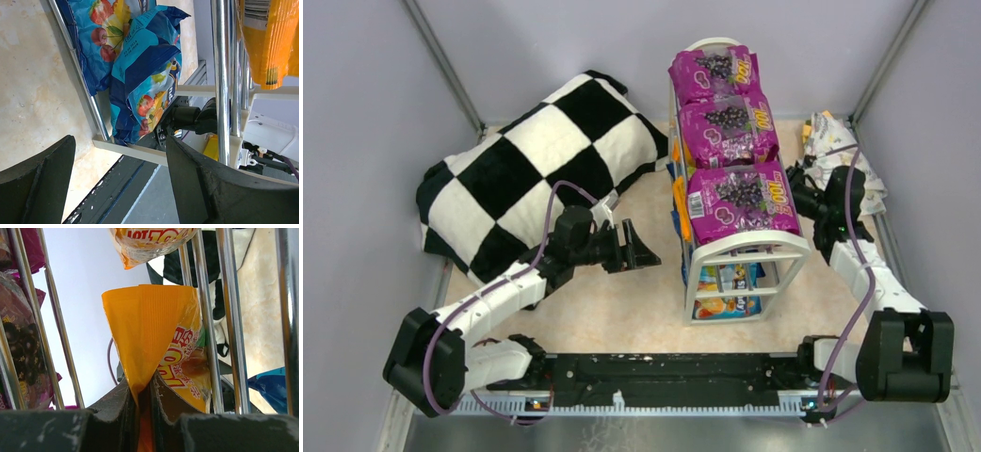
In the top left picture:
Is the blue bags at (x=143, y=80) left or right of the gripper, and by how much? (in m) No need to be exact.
0.02m to the right, more or less.
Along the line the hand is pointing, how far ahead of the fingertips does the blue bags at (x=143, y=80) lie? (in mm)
72mm from the fingertips.
